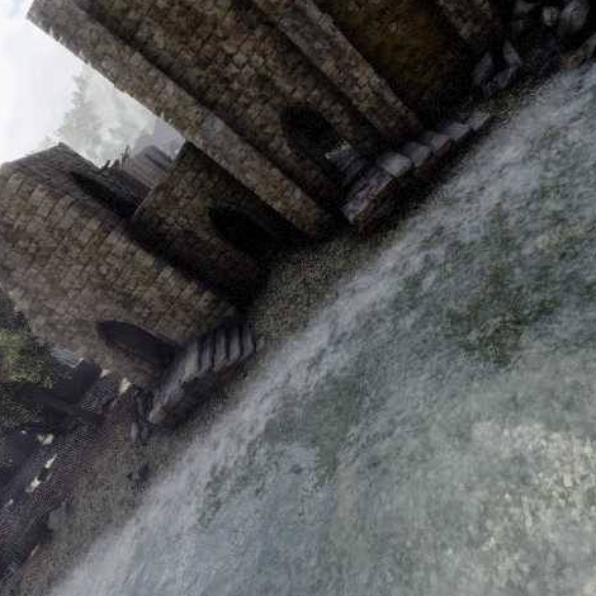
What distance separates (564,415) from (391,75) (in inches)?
504

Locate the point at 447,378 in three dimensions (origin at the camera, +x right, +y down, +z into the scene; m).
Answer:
(3.77, 2.02, 10.40)

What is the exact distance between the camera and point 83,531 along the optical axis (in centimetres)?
1931

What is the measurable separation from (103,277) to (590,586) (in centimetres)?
1712

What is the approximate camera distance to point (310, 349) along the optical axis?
49.3ft

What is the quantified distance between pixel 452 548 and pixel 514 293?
235 inches

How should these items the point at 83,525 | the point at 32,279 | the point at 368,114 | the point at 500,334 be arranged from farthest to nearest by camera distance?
the point at 83,525, the point at 32,279, the point at 368,114, the point at 500,334

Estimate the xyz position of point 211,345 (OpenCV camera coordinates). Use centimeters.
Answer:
(-383, 206, 1799)

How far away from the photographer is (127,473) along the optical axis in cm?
1918

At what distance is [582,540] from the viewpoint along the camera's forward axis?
6.79 m

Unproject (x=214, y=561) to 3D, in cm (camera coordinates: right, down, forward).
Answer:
(-258, 812, 1295)

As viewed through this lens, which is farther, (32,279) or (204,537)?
(32,279)

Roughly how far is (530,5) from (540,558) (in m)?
16.5

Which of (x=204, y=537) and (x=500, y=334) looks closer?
(x=500, y=334)

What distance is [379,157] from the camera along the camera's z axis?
16.3 m

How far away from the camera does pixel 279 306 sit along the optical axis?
17515 millimetres

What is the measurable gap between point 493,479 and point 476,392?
195 centimetres

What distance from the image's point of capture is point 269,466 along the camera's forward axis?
1350cm

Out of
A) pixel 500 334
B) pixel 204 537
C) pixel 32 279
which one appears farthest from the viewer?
pixel 32 279

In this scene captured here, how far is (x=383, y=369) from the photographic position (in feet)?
39.9

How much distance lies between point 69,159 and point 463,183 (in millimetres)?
17201

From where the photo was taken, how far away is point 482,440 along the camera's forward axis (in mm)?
8896

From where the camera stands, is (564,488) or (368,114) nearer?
(564,488)
